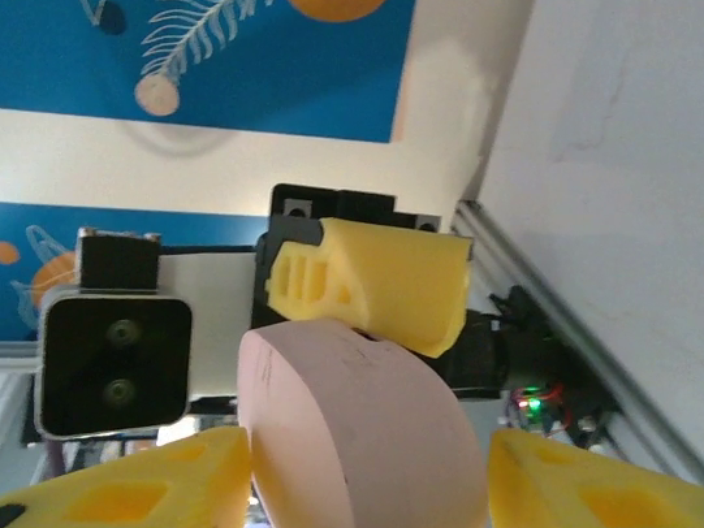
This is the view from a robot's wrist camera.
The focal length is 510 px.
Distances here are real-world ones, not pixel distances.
Measure how far pixel 155,406 and pixel 176,281 are from each other. Reply in plain English.
Answer: Taking depth into account, pixel 155,406 and pixel 176,281 are 0.041 m apart.
Work out how far pixel 539,308 is from pixel 437,481. Reply in plain English.
Answer: Measured in 3D, the distance from pixel 539,308 to pixel 437,481 is 0.526 m.
What depth would a depth sensor at the camera report for pixel 155,406? Reply in plain English.
Answer: The scene depth at pixel 155,406 is 0.155 m.
I'd like to know the distance between pixel 175,112 and pixel 365,150. Reply in plain English.
Answer: The direct distance between pixel 175,112 and pixel 365,150 works out to 0.254 m.
Which of pixel 358,411 and pixel 365,150 is the camera farther from? Reply in plain English.
Answer: Of pixel 358,411 and pixel 365,150, the camera is farther from pixel 365,150.
Say the depth of pixel 176,281. Reply in plain English.
Answer: Pixel 176,281 has a depth from the camera of 0.172 m.
If I'm looking through this camera, how far away is pixel 539,308? Reply in plain English.
Answer: As far as I can tell, pixel 539,308 is 0.559 m from the camera.
